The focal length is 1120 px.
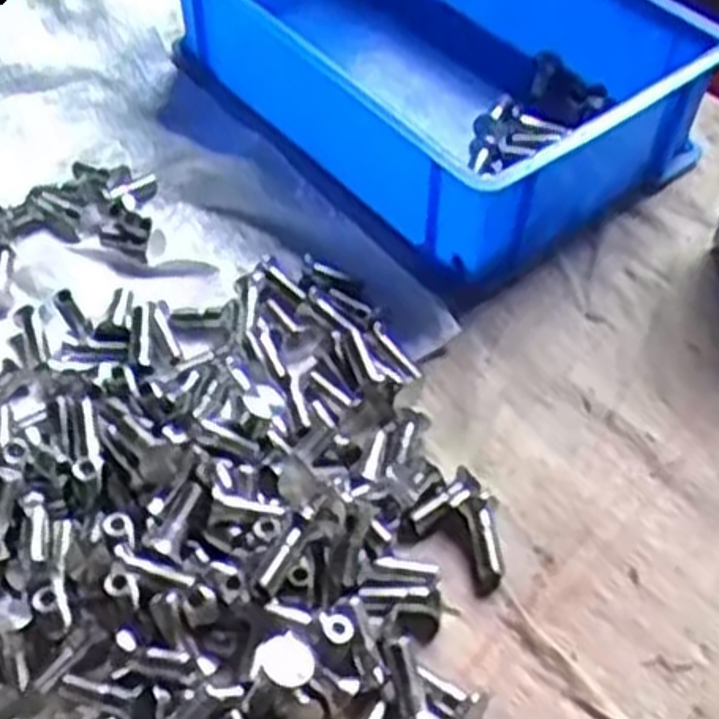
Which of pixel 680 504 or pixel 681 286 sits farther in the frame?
pixel 681 286

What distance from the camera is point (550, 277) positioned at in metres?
0.613

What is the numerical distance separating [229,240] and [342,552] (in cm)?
21.5

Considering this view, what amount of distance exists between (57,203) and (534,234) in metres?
0.268

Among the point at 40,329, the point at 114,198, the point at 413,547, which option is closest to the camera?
the point at 413,547

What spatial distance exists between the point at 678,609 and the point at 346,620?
5.69 inches

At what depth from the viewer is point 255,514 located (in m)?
0.475

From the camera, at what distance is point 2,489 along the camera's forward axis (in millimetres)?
454

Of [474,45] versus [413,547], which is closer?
[413,547]

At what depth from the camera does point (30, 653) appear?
456 mm

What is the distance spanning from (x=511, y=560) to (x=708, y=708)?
9.7 centimetres

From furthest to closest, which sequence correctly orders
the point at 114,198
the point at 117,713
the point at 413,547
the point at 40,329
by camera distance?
the point at 114,198
the point at 40,329
the point at 413,547
the point at 117,713

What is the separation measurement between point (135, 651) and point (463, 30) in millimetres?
502

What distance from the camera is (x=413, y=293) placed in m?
0.587

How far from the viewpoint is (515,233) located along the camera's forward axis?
0.587 metres

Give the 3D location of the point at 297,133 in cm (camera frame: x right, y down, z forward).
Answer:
(-3.7, -13.5, 66.7)

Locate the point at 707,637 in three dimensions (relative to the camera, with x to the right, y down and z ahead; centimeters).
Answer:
(14.3, 11.4, 47.3)

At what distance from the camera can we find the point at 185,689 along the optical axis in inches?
17.05

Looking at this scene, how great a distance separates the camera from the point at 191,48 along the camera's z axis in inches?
28.46

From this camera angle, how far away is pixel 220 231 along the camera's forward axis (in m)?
0.627

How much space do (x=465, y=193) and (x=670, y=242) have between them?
14.8cm

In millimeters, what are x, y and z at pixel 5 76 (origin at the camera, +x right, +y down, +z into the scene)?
(-228, -183, 710)

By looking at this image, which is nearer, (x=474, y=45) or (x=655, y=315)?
(x=655, y=315)
